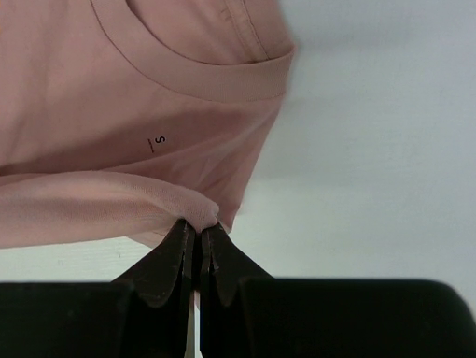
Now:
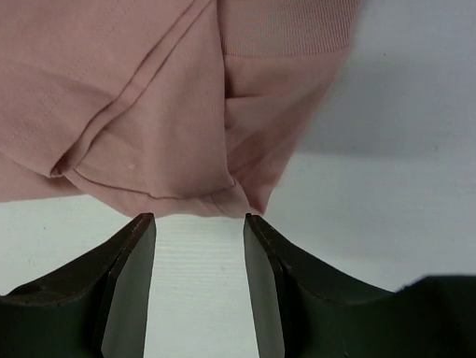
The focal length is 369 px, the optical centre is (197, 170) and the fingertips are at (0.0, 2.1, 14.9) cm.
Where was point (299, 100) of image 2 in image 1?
[251, 135]
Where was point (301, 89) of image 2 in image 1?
[252, 126]
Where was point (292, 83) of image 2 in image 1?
[246, 121]
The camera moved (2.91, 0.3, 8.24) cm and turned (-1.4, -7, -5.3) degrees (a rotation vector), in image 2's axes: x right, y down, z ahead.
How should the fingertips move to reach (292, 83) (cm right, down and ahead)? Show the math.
Same point in image 1: (246, 121)
Lens distortion: small
Without the rotation = (246, 121) rotated by (1.4, 7, 5.3) degrees = (298, 117)
Disparity in y = 117 − 83 = 34 px
Pixels from centre = 117 − 170 = -53 px
Depth = (focal length × move down − pixels from centre × move ahead) ÷ disparity = (369 × 0.3 − (-53) × 8.24) ÷ 34 = (110.7 − (-436.72)) ÷ 34 = 547.42 ÷ 34 = 16.1 cm
Right of the camera = (x − centre x) × depth ÷ focal length = (292 − 197) × 16.1 ÷ 369 = 4.1 cm
Down from the camera = (y − centre y) × depth ÷ focal length = (83 − 170) × 16.1 ÷ 369 = -3.8 cm
Offset = (right, down, depth) − fingertips = (4.1, -3.8, 16.1) − (0.0, 2.1, 14.9) = (4.1, -5.9, 1.2) cm
If I closed now, would that point be between the fingertips? no
